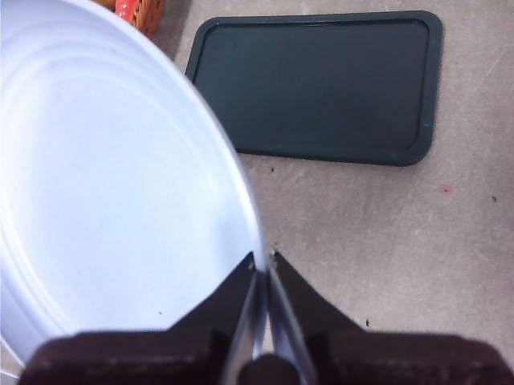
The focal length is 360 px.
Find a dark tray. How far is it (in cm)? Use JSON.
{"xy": [329, 87], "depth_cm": 37.1}
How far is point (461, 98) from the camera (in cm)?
33.6
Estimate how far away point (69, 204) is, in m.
0.181
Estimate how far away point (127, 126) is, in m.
0.154
